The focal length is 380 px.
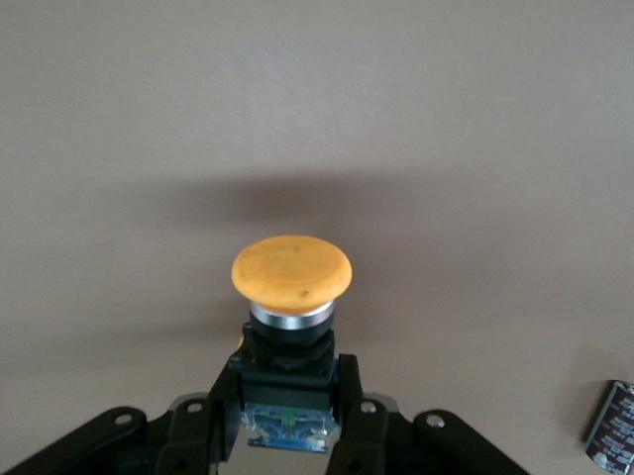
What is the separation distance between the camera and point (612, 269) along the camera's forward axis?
0.269 metres

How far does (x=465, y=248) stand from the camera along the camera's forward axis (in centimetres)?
25.7

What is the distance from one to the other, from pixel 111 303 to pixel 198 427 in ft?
0.572

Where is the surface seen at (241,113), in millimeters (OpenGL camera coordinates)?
(-46, 75, -227)

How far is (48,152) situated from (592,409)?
1.385 feet

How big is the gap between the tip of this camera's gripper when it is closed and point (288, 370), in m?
0.035

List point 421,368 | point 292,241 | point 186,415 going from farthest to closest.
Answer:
point 421,368 > point 292,241 > point 186,415

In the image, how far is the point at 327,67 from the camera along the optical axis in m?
0.224

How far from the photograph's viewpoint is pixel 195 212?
23.9 cm

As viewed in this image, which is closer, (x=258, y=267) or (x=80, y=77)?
(x=258, y=267)

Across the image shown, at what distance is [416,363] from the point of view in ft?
0.903

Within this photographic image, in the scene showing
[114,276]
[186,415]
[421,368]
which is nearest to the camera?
[186,415]

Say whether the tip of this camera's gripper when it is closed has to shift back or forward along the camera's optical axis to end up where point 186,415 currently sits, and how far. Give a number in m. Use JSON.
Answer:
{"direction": "back", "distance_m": 0.051}

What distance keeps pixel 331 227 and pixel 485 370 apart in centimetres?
15.9

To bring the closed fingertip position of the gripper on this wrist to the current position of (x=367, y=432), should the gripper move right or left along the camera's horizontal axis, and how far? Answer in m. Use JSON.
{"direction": "right", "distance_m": 0.024}

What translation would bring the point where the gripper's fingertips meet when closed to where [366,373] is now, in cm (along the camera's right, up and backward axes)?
(4.4, -3.7, -11.1)

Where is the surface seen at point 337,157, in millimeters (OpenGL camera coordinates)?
(11, 50, -237)

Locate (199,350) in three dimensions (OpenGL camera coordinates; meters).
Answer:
(-0.082, -0.077, -0.261)

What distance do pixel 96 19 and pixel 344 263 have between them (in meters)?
0.202

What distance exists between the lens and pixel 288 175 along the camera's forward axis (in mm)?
238

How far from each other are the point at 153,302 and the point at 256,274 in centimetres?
15.8

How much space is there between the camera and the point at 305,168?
237mm

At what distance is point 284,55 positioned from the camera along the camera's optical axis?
22.1 cm

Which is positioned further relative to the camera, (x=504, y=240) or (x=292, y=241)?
(x=504, y=240)

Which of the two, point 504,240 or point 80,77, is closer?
point 80,77

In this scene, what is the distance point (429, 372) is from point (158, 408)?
195 millimetres

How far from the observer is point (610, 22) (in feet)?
0.752
